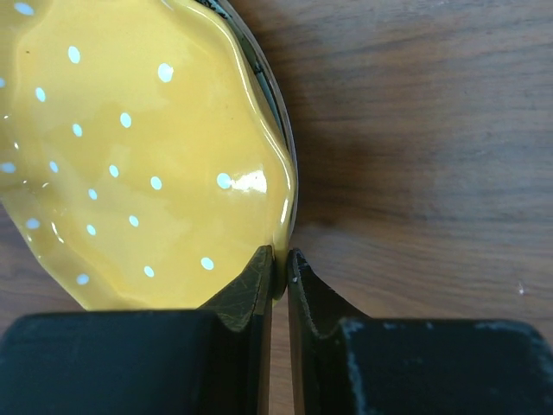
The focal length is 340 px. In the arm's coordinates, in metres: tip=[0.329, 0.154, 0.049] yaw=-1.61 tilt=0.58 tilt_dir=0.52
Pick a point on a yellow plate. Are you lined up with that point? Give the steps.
Yellow plate: pixel (149, 175)
Going straight down, the gripper lands at: (304, 219)
Gap right in the picture ≈ -0.072 m
Gap up in the picture ≈ 0.027 m
Picture right, in the arm's axes = (cos(yaw), sin(yaw)) = (cos(-1.61), sin(-1.61)) = (-0.039, -0.999)
Picture up, in the arm's axes = (-sin(yaw), cos(yaw)) = (0.999, -0.039)
Move = gap right × picture right + gap up × picture up = -0.072 × (-0.039, -0.999) + 0.027 × (0.999, -0.039) = (0.030, 0.071) m
Target = tip + move = (0.329, 0.154) + (0.030, 0.071) = (0.359, 0.225) m
Length of the move = √(0.030² + 0.071²) = 0.077 m
Lined up (within 0.02 m)? 0.077 ≥ 0.02, so no
